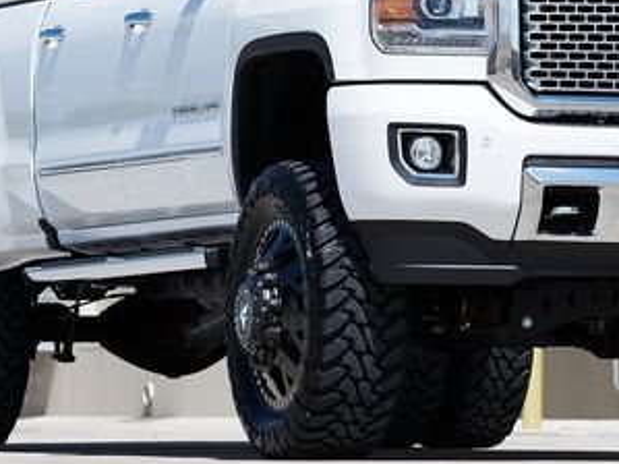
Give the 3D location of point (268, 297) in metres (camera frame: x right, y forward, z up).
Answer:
(-0.13, 10.43, -0.21)

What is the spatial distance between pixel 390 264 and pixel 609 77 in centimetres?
91

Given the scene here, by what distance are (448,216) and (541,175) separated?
32 centimetres

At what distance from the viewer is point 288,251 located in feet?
34.3

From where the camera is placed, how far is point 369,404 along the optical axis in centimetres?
1015

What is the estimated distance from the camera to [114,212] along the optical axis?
1188 cm

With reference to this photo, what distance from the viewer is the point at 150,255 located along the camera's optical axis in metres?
11.8

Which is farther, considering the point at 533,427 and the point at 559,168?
the point at 533,427

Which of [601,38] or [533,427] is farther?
[533,427]

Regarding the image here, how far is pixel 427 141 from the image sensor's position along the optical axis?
10024 millimetres

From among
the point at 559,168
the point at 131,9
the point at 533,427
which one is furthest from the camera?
the point at 533,427

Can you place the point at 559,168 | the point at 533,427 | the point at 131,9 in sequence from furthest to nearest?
the point at 533,427, the point at 131,9, the point at 559,168

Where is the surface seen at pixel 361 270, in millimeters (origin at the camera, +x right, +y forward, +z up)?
(164, 10166, -122)

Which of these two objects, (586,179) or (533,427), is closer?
(586,179)

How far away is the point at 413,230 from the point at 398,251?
83mm

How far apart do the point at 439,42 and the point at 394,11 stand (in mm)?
174

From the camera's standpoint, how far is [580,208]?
10.0 m

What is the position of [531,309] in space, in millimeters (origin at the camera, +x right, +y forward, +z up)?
(721, 10410, -253)

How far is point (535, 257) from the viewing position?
1006 cm

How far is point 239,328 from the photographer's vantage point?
10565 mm

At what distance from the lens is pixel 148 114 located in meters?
11.6

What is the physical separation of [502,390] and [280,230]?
3.49m

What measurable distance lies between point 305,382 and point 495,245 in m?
0.76
